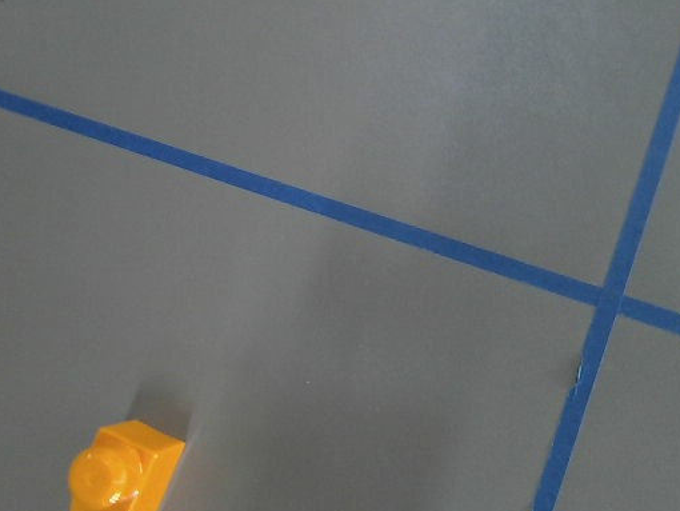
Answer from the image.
Input: Please compare the spot at (222, 415) and the spot at (36, 6) and say which is nearer to the camera.
Output: spot at (222, 415)
Input: What depth does the camera see the spot at (292, 266) at, in cm?
Output: 32.6
Input: Q: distance between the spot at (526, 175) and the spot at (222, 415), in cm?
Output: 20.0
Input: Can you tell how far the spot at (526, 175) is from the camera, in cm?
Output: 32.0
